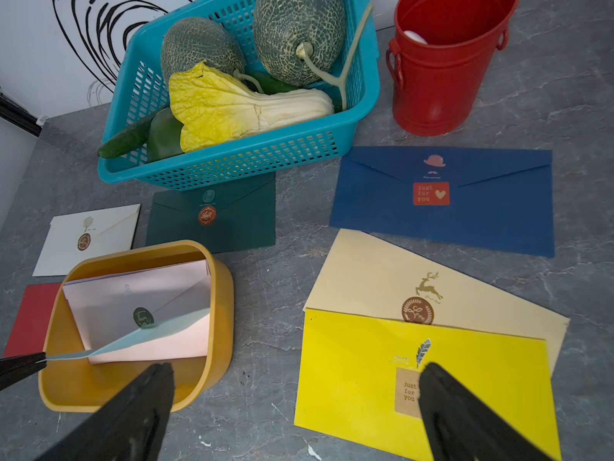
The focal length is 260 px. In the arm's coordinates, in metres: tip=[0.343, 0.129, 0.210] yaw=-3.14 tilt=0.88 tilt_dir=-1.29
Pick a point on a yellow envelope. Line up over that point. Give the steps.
Yellow envelope: pixel (359, 368)
Where the gripper would land: (356, 351)
Error right in the image ≈ 0.002 m
Error up in the image ≈ -0.015 m
Image right, in the arm's axes = (cos(yaw), sin(yaw)) = (cos(-3.14), sin(-3.14)) = (-1.000, -0.002)
Image up, in the arm's axes = (-sin(yaw), cos(yaw)) = (0.002, -1.000)
Move = error right × image right + error up × image up = 0.002 × (-1.000, -0.002) + (-0.015) × (0.002, -1.000) = (-0.002, 0.015) m
New position = tip + move = (0.343, 0.129) + (-0.002, 0.015) = (0.341, 0.144) m
Length of the move = √((-0.002)² + 0.015²) = 0.015 m
Lined up to begin with (within 0.02 m)? 0.015 < 0.02, so yes
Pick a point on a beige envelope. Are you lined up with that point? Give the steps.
Beige envelope: pixel (375, 281)
Where the gripper would land: (356, 351)
Error right in the image ≈ 0.025 m
Error up in the image ≈ 0.068 m
Image right, in the arm's axes = (cos(yaw), sin(yaw)) = (cos(-3.14), sin(-3.14)) = (-1.000, -0.002)
Image up, in the arm's axes = (-sin(yaw), cos(yaw)) = (0.002, -1.000)
Move = error right × image right + error up × image up = 0.025 × (-1.000, -0.002) + 0.068 × (0.002, -1.000) = (-0.025, -0.068) m
New position = tip + move = (0.343, 0.129) + (-0.025, -0.068) = (0.318, 0.061) m
Length of the move = √((-0.025)² + (-0.068)²) = 0.072 m
Lined up (within 0.02 m)? 0.072 ≥ 0.02, so no
